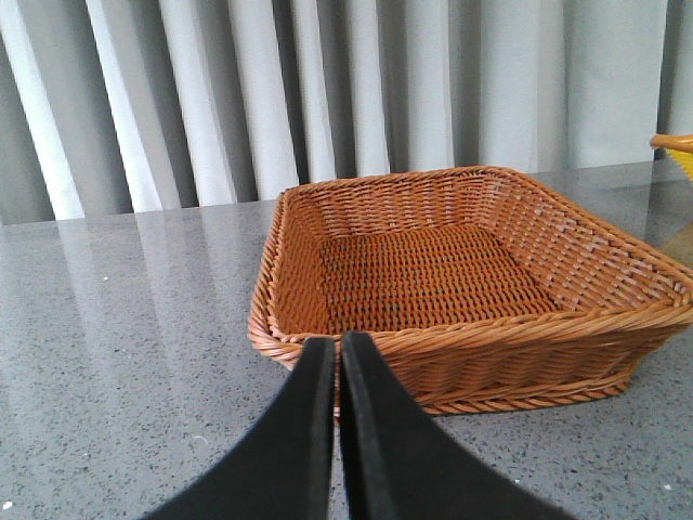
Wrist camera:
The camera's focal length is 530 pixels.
Tell me how far into the scene the empty brown basket at (606, 314) sits, measured from the camera. approx. 254 mm
How much left-right adjustment before the fingers are lined up with the empty brown basket at (606, 314)? 125 mm to the right
